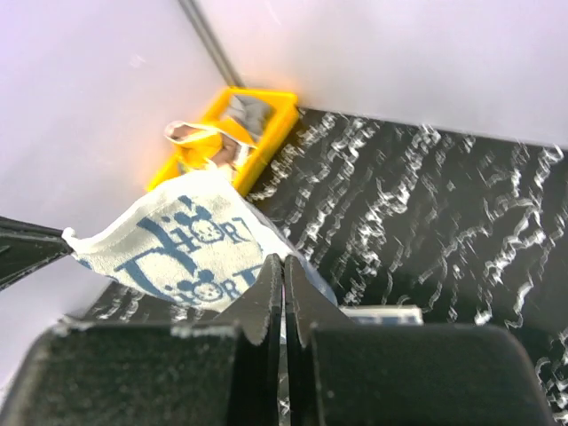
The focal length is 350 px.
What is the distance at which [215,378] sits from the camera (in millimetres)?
37

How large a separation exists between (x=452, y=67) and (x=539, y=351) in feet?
1.491

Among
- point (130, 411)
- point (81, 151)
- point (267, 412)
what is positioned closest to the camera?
point (130, 411)

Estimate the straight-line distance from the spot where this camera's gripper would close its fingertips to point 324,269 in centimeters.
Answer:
49.6

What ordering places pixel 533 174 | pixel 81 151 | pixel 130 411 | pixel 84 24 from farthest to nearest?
1. pixel 81 151
2. pixel 84 24
3. pixel 533 174
4. pixel 130 411

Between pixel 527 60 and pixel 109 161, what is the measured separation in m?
0.813

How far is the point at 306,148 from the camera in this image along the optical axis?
32.27 inches

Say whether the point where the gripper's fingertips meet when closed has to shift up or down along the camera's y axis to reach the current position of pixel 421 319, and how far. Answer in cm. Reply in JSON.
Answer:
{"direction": "down", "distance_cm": 13.7}

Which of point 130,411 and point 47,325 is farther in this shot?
point 47,325

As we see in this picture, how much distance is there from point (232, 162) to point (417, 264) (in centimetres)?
45.0

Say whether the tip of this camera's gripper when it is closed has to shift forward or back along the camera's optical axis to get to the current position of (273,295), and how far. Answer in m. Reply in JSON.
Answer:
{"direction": "back", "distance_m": 0.050}

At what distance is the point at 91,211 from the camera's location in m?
0.787

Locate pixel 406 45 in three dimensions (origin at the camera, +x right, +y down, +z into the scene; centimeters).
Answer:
(20.6, -29.6, 59.6)

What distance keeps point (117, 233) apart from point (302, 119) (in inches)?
27.63

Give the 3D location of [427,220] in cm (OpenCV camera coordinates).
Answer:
(24.7, 0.6, 61.3)

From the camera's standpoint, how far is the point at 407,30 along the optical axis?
0.572 m

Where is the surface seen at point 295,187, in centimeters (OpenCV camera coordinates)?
(1.7, -6.4, 76.7)

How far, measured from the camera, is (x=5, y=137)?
62.6 centimetres

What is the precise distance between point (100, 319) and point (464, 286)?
0.737 metres

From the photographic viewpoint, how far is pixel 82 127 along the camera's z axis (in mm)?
717

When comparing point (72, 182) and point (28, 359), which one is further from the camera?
point (72, 182)

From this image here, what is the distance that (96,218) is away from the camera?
79.9 cm

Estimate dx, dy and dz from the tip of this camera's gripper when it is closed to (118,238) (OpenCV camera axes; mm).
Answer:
(-121, -4, 103)

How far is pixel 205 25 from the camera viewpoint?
830 millimetres

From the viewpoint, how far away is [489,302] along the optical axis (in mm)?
508

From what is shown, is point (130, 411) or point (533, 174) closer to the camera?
point (130, 411)

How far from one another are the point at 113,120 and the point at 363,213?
576 millimetres
